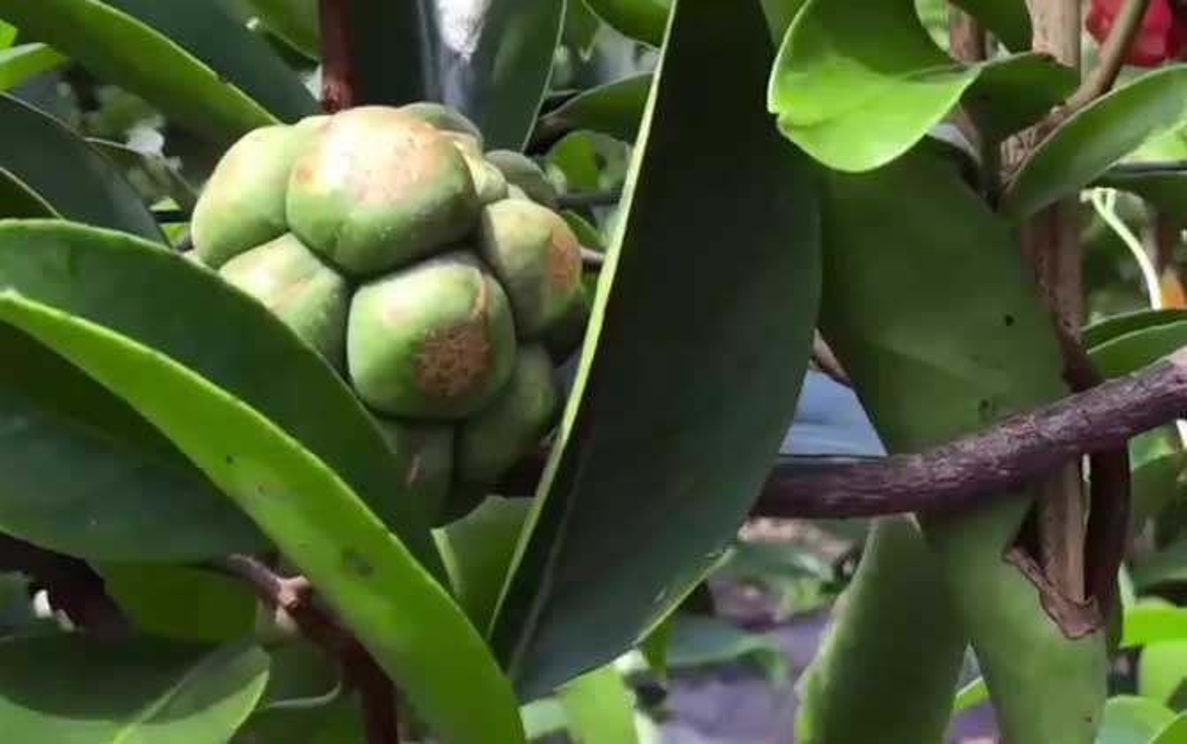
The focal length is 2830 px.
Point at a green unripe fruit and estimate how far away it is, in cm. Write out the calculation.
Position in the image: (380, 192)
Edge pixels: (289, 192), (473, 190)
Size in pixels = √((473 - 289)² + (192 - 190)²) = 184 px
Physical size ≈ 3.0 cm
Depth = focal length × physical size / size in pixels = 2830 × 3.0 / 184 = 46.1 cm
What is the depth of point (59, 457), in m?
0.469
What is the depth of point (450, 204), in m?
0.463
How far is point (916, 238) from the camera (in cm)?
50.0
